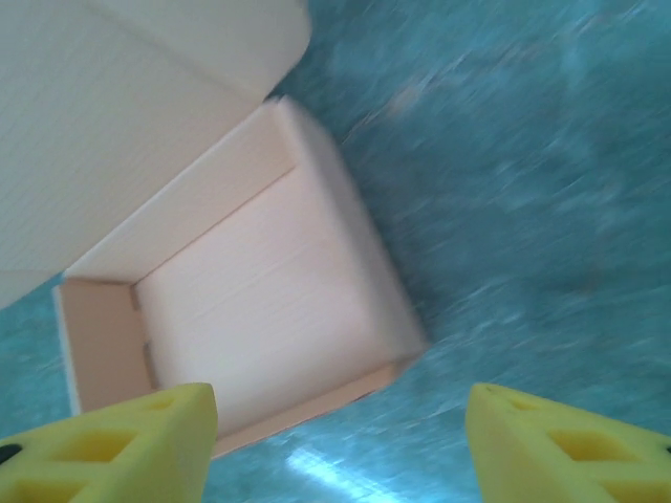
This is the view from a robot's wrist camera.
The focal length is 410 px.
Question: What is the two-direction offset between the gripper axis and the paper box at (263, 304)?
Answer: 1.4 inches left; 1.4 inches down

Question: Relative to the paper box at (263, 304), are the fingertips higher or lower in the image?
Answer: lower

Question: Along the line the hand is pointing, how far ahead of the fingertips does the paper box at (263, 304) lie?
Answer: about 3.7 inches

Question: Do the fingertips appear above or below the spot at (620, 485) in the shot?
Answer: above

